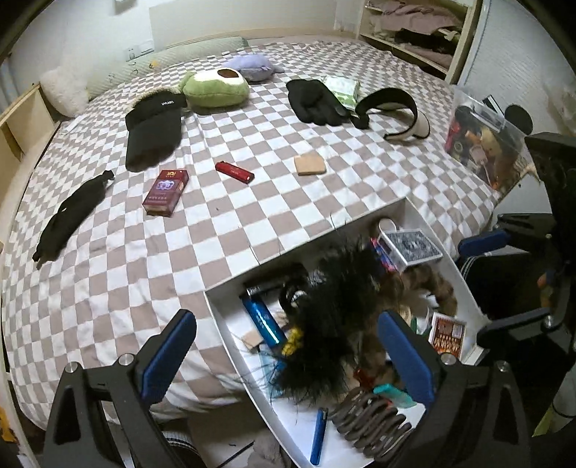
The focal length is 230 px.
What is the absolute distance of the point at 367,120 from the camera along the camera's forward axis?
475mm

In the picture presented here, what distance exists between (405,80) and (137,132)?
1096mm

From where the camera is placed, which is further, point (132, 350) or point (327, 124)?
point (327, 124)

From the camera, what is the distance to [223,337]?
20.3 cm

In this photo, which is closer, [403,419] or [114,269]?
[403,419]

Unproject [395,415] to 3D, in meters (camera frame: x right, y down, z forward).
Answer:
(0.120, 0.195, 0.166)

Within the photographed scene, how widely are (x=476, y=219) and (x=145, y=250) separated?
0.624 m

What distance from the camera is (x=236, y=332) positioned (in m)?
0.244

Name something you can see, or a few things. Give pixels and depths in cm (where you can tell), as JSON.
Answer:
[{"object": "red lighter", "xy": [234, 171], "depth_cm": 38.2}, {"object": "black visor", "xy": [153, 132], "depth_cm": 39.8}, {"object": "red cigarette pack", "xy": [166, 192], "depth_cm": 33.4}, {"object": "black sock", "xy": [72, 215]}, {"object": "green packet", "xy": [342, 89], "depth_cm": 52.8}, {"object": "white box", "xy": [376, 216], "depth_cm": 30.4}]

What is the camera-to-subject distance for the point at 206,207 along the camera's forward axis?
0.346 m

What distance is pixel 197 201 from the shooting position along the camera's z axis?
354 mm

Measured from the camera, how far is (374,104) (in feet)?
1.711

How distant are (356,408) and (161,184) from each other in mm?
434

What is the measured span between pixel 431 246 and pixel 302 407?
0.882 feet

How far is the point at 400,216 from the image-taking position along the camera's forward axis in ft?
1.076

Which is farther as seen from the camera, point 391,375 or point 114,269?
point 114,269

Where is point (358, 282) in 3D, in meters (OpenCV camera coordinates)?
(0.067, 0.045, 0.204)

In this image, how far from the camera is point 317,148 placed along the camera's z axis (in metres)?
0.434
